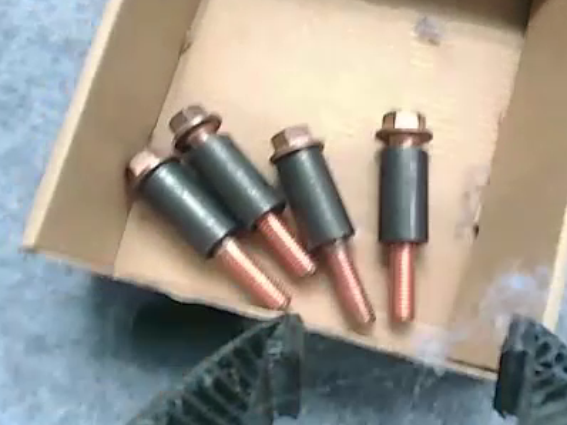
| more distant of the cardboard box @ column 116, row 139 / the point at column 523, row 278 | cardboard box @ column 116, row 139 |
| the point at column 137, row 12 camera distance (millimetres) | 218 |
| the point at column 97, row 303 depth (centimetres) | 24.0 |
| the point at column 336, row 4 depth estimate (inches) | 9.9 |
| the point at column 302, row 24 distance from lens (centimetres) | 25.0 |
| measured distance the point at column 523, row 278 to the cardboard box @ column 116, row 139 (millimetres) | 140 |
